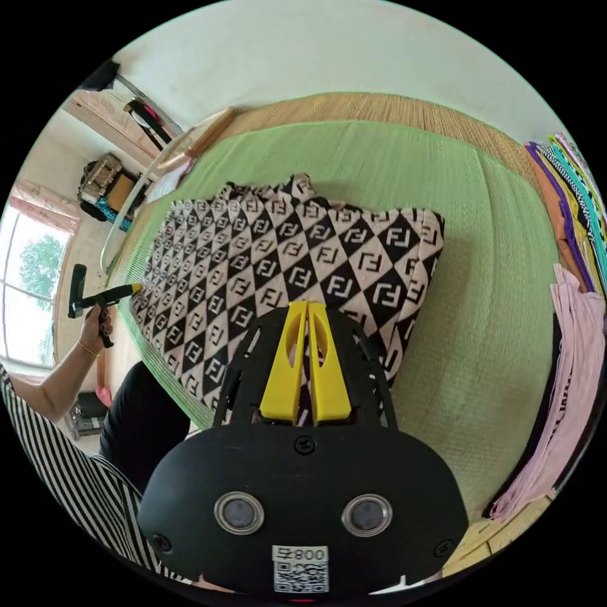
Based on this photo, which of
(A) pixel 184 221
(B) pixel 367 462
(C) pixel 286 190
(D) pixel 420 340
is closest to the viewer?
(B) pixel 367 462

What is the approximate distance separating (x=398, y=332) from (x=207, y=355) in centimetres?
23.2

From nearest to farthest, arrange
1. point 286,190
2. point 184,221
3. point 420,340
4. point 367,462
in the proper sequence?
point 367,462 < point 420,340 < point 286,190 < point 184,221

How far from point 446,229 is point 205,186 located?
59.7 centimetres

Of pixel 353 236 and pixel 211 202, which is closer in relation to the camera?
pixel 353 236

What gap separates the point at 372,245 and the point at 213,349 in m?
0.24

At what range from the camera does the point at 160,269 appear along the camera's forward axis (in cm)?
33.2

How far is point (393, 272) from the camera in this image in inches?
6.87

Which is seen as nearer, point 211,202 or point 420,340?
point 420,340

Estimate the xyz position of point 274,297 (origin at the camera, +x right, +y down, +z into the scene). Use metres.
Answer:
(-0.038, -0.017, 0.227)

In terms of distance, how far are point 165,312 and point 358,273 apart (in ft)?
1.07

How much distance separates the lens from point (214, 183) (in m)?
0.39

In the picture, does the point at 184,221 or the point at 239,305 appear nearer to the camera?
the point at 239,305

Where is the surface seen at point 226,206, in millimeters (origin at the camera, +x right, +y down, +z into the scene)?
(-159, -214, 306)

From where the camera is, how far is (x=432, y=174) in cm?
21.0

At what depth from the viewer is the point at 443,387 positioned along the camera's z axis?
16.4 centimetres

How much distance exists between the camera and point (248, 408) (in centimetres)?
6.0

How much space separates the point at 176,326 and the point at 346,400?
11.37 inches

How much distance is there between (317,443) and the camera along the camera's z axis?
4.5 cm

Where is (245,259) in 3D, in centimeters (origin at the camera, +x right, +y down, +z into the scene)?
(-9.1, -7.9, 25.7)

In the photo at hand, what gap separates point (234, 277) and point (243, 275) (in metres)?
0.02

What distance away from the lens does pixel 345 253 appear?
0.675 ft

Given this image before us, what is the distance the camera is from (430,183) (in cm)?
21.0
